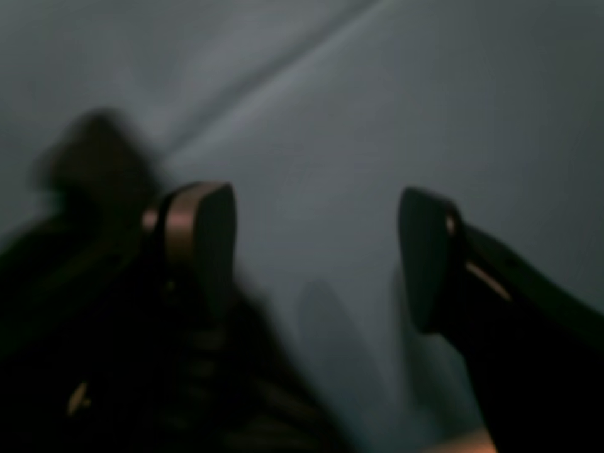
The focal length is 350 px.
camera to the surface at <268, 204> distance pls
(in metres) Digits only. 0.167
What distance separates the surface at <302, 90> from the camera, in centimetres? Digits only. 16.4
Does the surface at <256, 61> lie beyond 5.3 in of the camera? yep
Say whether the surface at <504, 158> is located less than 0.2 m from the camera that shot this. yep
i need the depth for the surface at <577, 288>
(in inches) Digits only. 4.9
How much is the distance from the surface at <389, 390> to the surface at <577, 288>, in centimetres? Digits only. 8.4
